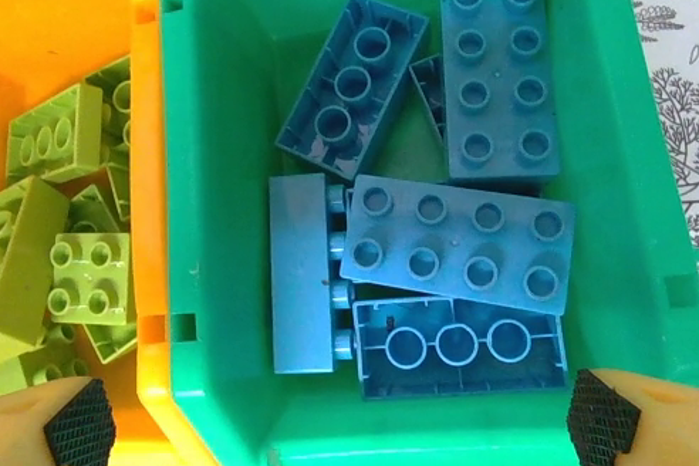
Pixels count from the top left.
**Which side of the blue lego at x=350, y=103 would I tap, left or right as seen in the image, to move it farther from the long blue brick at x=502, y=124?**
Right.

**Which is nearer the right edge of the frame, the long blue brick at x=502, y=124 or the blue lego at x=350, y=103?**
The long blue brick.

